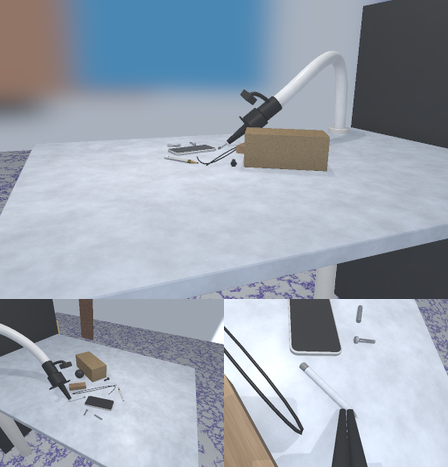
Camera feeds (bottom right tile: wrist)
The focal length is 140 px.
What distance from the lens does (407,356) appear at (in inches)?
9.43

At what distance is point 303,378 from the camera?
0.560 feet

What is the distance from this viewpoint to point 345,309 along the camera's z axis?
248 mm

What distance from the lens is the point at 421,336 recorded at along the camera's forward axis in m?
0.277

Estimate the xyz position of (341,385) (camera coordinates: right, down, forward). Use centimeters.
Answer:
(0.8, 0.2, 18.1)

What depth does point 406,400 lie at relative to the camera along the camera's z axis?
0.652 ft

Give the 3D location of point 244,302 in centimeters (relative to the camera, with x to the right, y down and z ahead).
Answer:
(-12.7, -11.4, 19.3)

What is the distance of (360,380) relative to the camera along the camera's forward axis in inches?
7.55

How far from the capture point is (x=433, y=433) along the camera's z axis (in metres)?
0.189

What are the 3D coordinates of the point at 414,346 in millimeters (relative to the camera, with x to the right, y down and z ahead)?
(151, -71, 257)

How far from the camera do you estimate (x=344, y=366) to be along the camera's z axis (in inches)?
7.63

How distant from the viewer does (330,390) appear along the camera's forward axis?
0.164 metres
